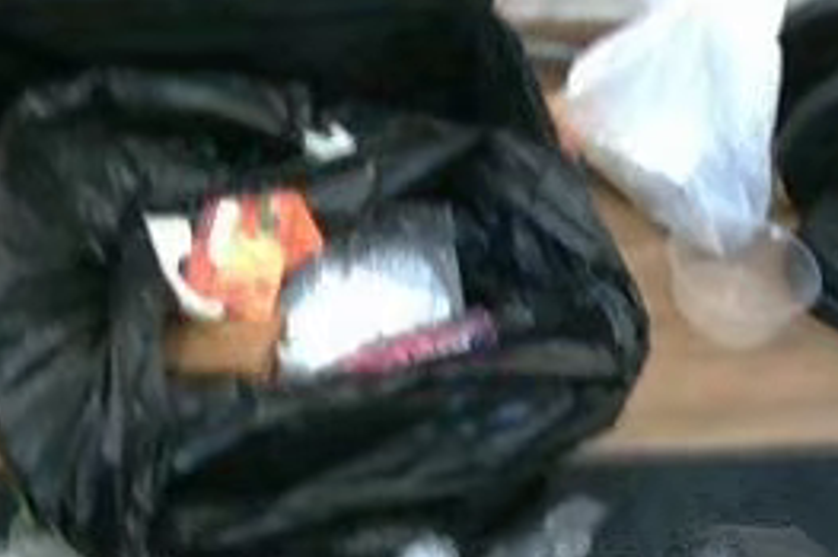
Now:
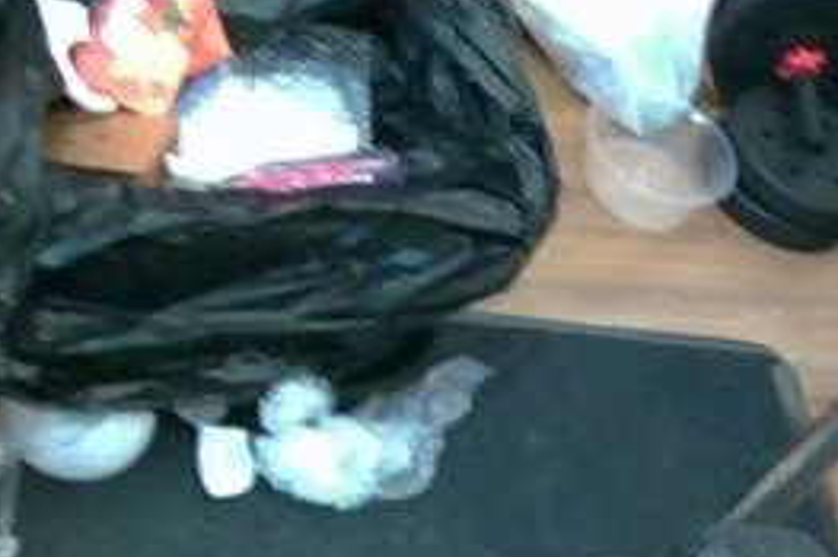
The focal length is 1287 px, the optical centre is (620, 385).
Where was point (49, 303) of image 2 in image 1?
[185, 503]
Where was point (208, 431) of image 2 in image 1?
out of view
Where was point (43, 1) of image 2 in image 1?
[151, 223]
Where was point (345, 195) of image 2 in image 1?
[446, 363]
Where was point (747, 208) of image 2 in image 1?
[836, 311]
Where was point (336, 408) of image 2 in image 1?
out of view
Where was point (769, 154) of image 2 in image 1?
out of view
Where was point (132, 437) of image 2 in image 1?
out of view
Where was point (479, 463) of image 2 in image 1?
out of view
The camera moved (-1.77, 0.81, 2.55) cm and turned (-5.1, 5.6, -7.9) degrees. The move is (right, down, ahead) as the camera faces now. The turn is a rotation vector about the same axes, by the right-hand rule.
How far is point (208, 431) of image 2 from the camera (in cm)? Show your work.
Match in image 1: out of view, so can't triangulate
Estimated depth ≈ 97.9 cm
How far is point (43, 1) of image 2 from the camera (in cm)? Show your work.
Match in image 1: (151, 223)
Lens distortion: too large to triangulate
Estimated depth ≈ 94.8 cm
